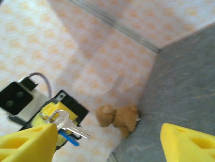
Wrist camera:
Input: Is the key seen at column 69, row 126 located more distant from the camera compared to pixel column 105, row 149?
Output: no
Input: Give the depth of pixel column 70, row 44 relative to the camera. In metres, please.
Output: Roughly 0.781 metres from the viewpoint.
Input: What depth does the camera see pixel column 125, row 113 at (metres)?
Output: It's 0.683 metres away.
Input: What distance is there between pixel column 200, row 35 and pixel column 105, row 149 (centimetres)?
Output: Just about 78.2 centimetres.
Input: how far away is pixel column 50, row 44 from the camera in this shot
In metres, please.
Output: It's roughly 0.754 metres from the lens.
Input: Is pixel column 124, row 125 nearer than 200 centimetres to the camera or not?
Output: yes
